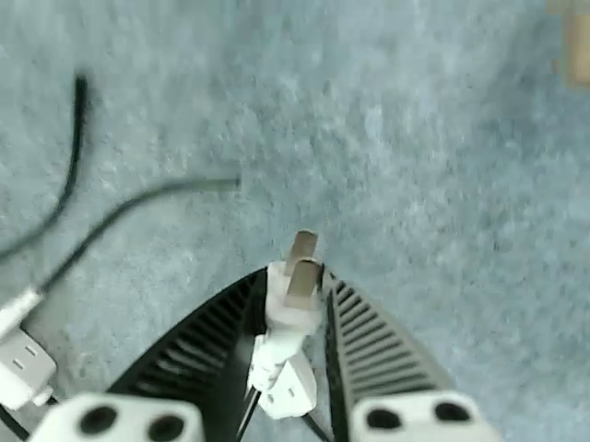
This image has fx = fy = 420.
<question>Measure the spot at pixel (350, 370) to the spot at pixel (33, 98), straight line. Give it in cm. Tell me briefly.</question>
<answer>The distance is about 17.8cm.</answer>
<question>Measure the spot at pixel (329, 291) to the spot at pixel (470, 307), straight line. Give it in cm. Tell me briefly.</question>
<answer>The distance is about 12.3cm.</answer>
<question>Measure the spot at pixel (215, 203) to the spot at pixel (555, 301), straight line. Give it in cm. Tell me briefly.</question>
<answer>The distance is about 16.8cm.</answer>
